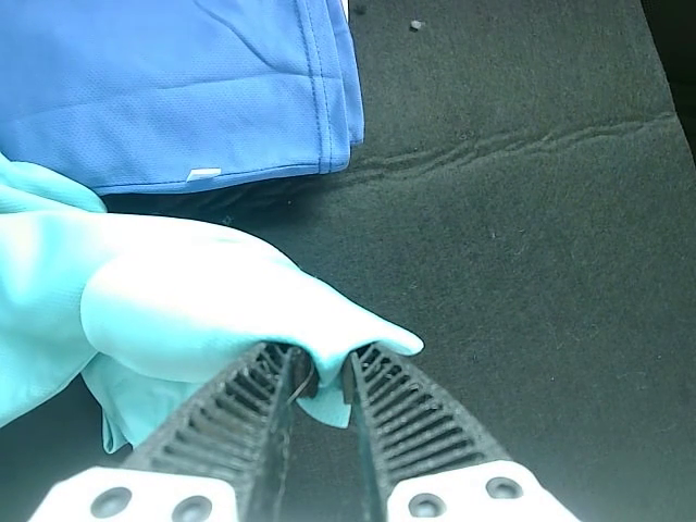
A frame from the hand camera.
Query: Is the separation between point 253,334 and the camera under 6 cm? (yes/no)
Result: No.
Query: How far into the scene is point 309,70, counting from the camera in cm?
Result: Its depth is about 26.4 cm.
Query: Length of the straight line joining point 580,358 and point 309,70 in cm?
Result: Straight line: 26.9 cm.
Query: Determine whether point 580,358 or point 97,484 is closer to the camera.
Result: Point 97,484 is nearer the lens.
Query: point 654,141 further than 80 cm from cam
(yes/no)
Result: No.
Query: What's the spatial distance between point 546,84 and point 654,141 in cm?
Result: They're about 10.5 cm apart.
